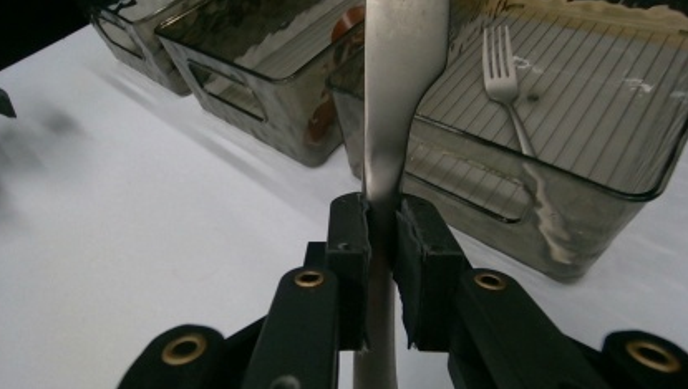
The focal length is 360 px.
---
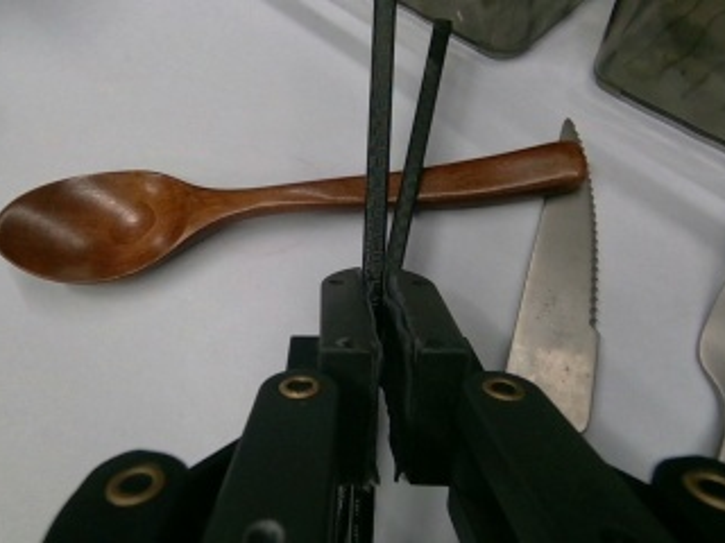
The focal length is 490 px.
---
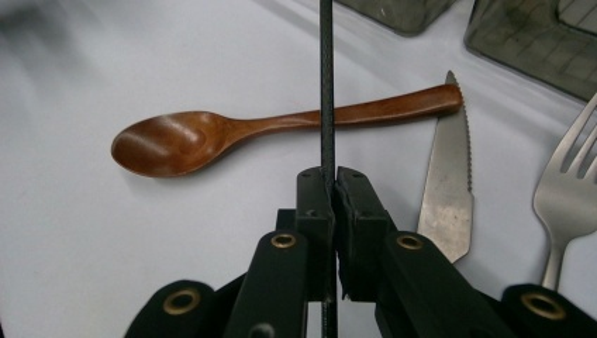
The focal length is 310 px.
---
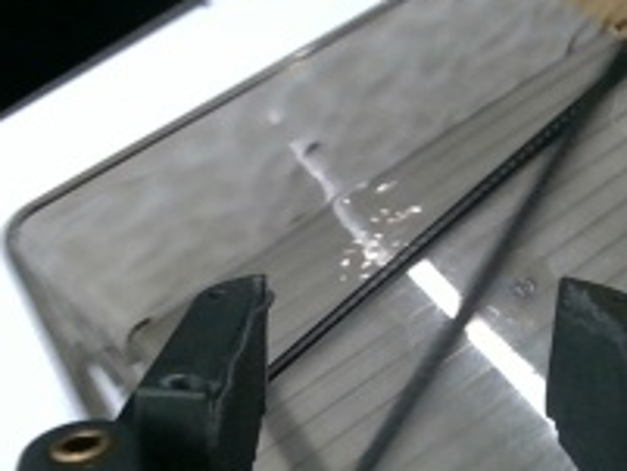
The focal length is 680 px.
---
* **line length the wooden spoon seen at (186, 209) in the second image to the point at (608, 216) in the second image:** 12.5cm
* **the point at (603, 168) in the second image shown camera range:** 15.2cm
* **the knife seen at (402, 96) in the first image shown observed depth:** 9.1cm
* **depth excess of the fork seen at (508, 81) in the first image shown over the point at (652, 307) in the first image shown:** 10.4cm
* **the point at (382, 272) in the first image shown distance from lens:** 9.8cm
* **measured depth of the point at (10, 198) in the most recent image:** 30.8cm
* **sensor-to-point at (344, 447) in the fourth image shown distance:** 21.8cm
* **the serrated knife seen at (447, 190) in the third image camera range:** 13.4cm
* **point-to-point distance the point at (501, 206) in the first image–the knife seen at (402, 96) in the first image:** 15.1cm
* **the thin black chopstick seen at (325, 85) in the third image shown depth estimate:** 11.4cm
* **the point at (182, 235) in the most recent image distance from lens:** 23.7cm
